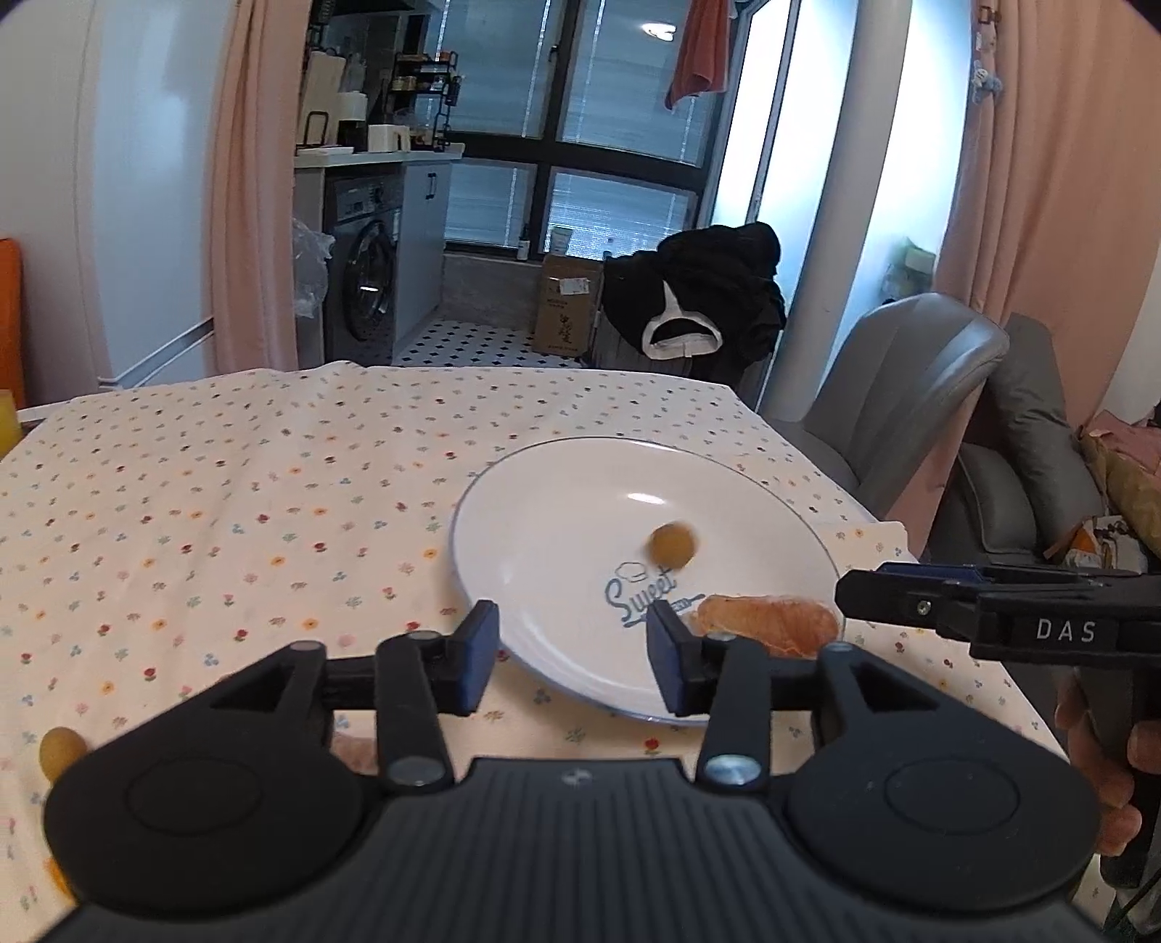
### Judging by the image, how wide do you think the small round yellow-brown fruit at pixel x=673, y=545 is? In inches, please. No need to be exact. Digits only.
1

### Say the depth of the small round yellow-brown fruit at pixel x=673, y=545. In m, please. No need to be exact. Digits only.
0.30

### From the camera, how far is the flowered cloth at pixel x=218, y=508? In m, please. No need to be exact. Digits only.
0.28

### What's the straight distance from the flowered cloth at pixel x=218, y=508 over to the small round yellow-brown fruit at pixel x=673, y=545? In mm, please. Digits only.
277

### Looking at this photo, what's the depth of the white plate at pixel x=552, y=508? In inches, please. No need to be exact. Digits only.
12

